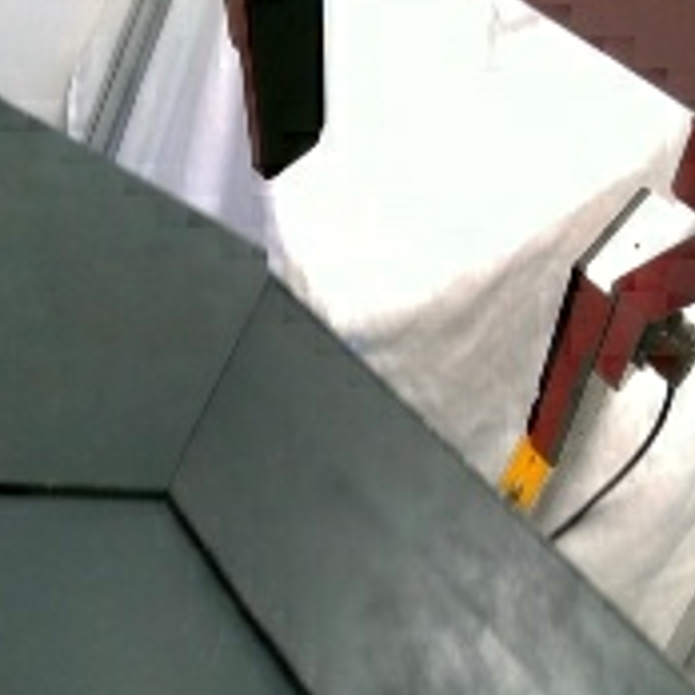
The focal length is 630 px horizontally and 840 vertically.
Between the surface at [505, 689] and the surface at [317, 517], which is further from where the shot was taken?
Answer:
The surface at [317, 517]
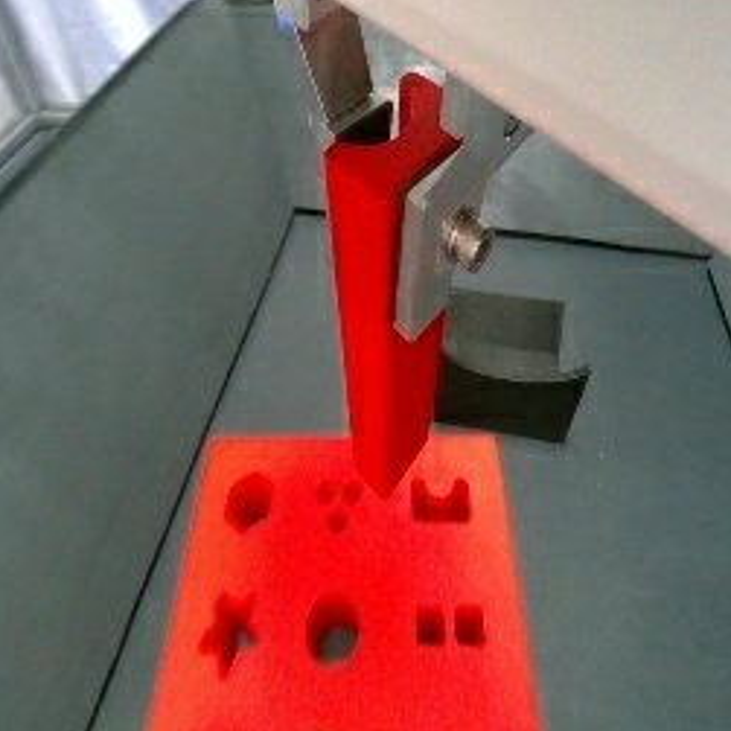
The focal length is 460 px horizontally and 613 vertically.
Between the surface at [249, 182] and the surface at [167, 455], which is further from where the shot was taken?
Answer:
The surface at [249, 182]
